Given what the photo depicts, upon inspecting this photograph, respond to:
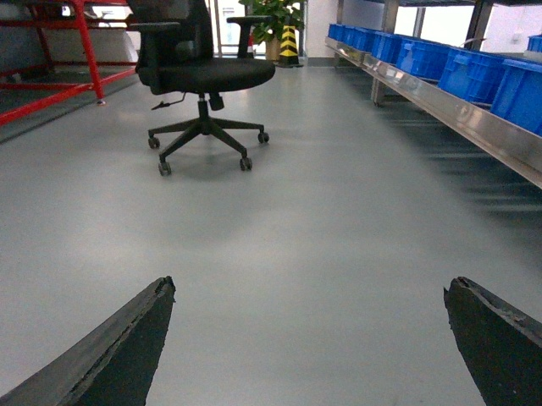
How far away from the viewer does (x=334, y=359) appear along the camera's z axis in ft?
2.416

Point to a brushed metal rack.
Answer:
(474, 123)

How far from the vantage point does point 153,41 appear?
4.323ft

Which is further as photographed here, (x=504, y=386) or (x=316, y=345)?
(x=316, y=345)

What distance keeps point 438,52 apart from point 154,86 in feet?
4.206

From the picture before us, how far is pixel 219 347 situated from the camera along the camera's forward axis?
0.763 m

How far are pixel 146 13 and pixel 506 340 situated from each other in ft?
5.717

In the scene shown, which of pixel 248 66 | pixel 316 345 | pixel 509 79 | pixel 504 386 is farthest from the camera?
pixel 248 66

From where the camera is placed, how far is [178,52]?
63.79 inches

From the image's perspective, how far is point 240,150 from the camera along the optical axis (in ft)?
5.232

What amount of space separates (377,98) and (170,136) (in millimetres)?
1591

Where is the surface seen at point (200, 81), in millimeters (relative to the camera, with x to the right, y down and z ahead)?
(-304, -507, 1335)

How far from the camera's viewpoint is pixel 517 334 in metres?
0.071

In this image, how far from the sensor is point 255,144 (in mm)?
1900

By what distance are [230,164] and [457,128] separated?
3.237ft

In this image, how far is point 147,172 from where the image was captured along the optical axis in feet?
5.164

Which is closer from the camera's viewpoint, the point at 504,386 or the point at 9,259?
the point at 504,386

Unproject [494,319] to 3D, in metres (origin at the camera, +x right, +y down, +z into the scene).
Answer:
(0.049, 0.025, 0.076)
